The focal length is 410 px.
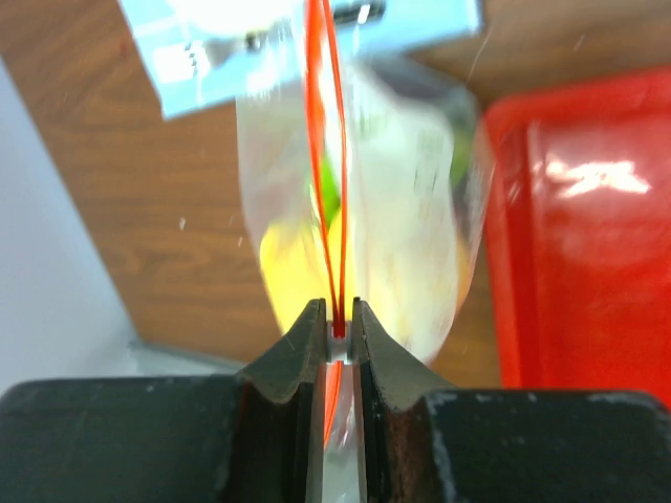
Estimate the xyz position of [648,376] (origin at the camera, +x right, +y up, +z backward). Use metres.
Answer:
(0.233, -0.091, -0.311)

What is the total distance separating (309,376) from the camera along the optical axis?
80 mm

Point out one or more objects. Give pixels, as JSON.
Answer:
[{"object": "zipper", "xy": [327, 157]}]

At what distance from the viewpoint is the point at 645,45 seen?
0.227m

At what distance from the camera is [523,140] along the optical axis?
0.889 ft

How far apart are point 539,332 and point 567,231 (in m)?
0.092

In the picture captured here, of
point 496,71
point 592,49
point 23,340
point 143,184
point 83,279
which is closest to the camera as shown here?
point 592,49

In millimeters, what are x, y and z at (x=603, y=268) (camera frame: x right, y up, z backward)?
(184, -8, -290)

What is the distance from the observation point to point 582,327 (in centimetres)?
31.8

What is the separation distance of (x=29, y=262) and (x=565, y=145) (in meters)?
0.655

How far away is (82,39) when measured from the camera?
42.5 centimetres

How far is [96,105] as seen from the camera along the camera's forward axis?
46.3 centimetres

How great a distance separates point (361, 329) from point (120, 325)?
0.691 meters

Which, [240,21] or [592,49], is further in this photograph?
[240,21]

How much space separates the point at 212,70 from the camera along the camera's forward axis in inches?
14.24

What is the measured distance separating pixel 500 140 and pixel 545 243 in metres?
0.119

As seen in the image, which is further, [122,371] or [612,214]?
[122,371]

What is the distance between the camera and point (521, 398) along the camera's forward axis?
1.28 inches
